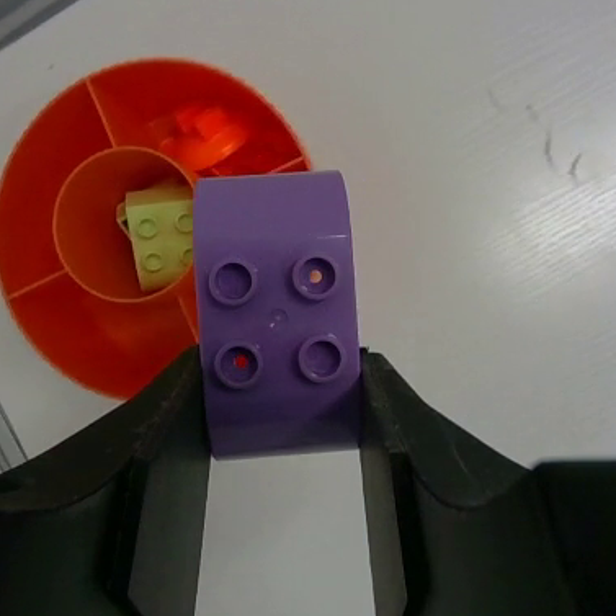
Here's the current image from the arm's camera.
Putting the purple brick seen at [272, 236] into the spot the lime green lego seen at [159, 213] currently occupies means moving it which way in the image, right or left? left
If this image had been mistakenly mirrored left-to-right, on which side of the lime green lego seen at [159, 213] would the purple brick seen at [272, 236] appear, left or right? left
Would you advise leaving a smaller empty area for the purple brick seen at [272, 236] than for the round purple lego seen at [232, 278] on a desk? no
